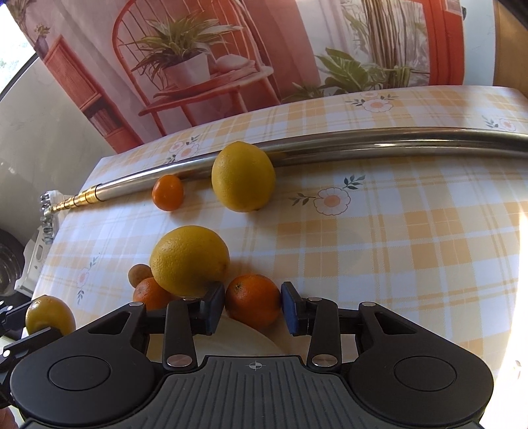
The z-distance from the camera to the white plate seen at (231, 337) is 12.5 centimetres.
